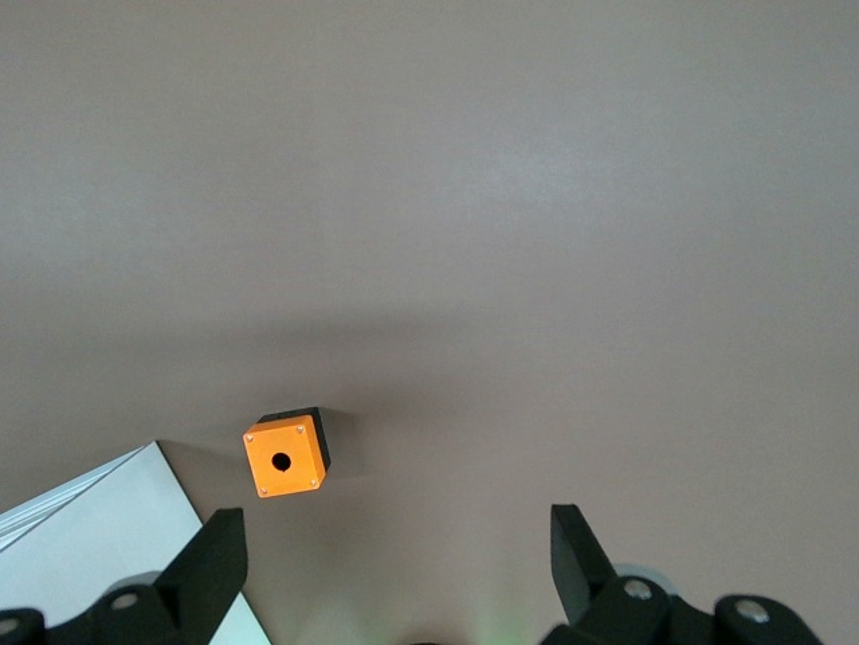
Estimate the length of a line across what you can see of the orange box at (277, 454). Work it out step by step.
Real span ≈ 8.5 cm
Edge pixels: (250, 461), (325, 444)
Span in pixels = √((325 − 250)² + (461 − 444)²) = 77 px
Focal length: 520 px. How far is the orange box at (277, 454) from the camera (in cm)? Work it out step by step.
Distance from the camera = focal length × real span ÷ span in pixels = 520 × 8.5 ÷ 77 = 57.4 cm
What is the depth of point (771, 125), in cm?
55.5
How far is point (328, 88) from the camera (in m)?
0.567
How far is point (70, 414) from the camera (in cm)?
64.4
